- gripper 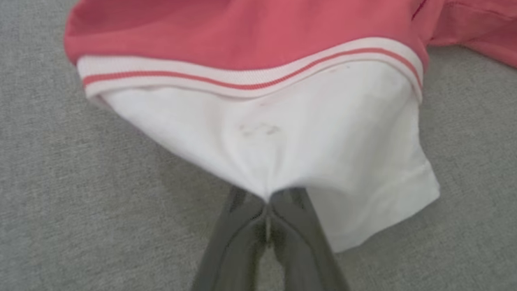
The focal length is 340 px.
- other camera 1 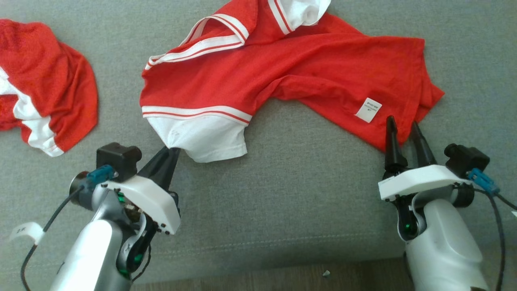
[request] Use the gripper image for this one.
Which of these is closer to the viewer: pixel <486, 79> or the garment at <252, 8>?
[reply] the garment at <252, 8>
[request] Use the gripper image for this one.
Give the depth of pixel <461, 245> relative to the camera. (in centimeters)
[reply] 16.0 centimeters
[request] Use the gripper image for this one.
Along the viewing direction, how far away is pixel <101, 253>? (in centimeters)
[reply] 13.1 centimeters
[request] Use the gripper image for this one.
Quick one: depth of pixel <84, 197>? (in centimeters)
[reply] 13.9 centimeters
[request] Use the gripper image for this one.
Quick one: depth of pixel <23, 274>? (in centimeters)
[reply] 12.4 centimeters
